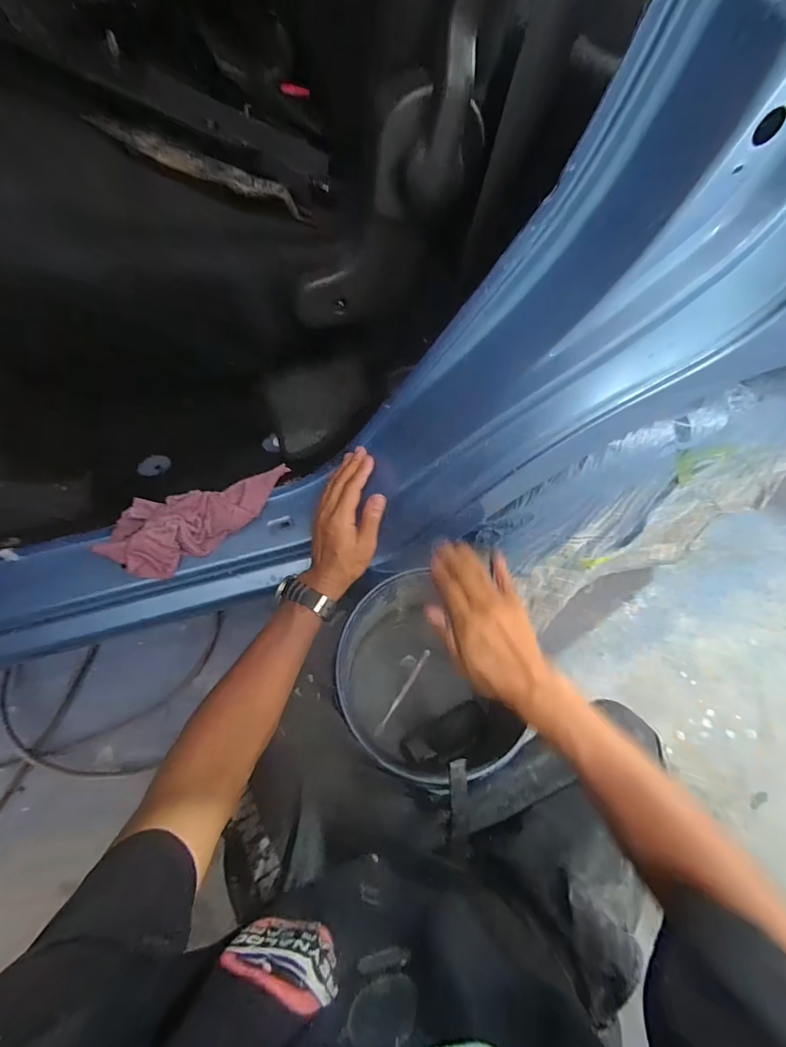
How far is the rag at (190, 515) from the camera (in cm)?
57.6
